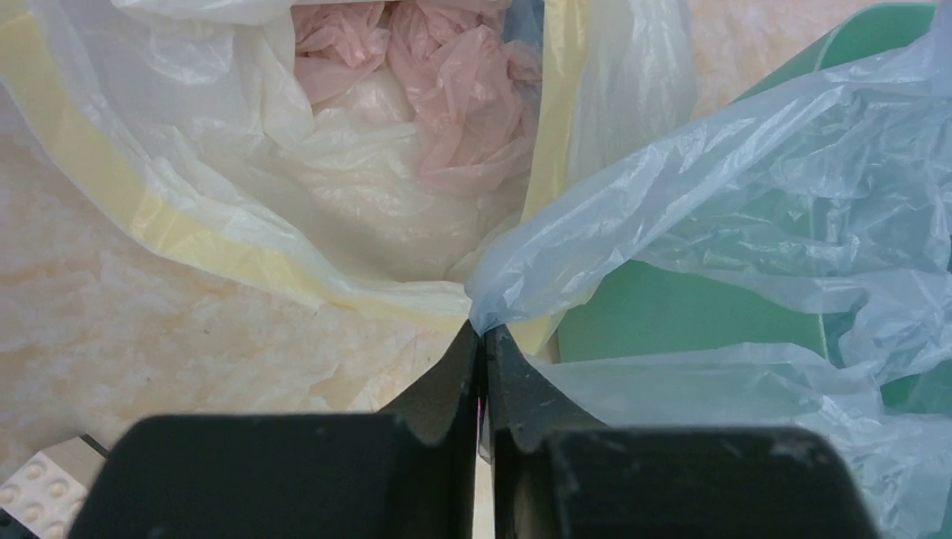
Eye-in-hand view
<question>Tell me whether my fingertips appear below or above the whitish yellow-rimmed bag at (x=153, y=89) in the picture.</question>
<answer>below</answer>
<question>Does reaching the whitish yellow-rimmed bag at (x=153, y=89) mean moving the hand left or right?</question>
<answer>left</answer>
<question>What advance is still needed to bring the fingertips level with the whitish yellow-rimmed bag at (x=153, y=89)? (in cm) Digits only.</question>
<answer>16.6</answer>
